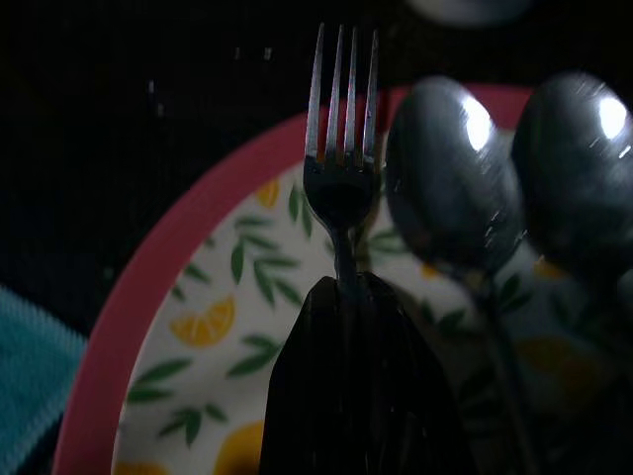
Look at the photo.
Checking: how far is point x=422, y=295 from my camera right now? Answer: Approximately 11.5 cm.
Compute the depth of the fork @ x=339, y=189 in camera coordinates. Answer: Approximately 12.6 cm.
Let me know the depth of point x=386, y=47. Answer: Approximately 18.4 cm.
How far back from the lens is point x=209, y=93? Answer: Approximately 18.1 cm.
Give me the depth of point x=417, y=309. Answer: Approximately 11.3 cm.
